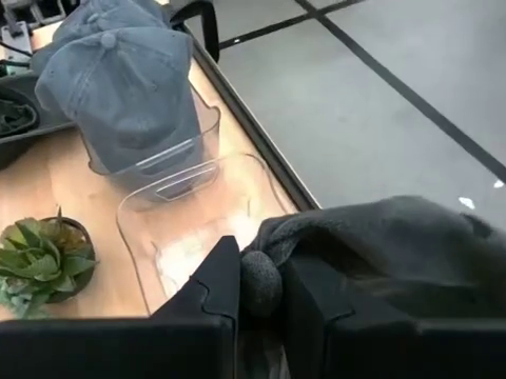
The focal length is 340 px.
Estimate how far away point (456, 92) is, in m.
1.722
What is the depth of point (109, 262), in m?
0.436
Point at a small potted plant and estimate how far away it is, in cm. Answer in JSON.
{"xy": [43, 259], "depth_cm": 33.1}
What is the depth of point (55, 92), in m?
0.373
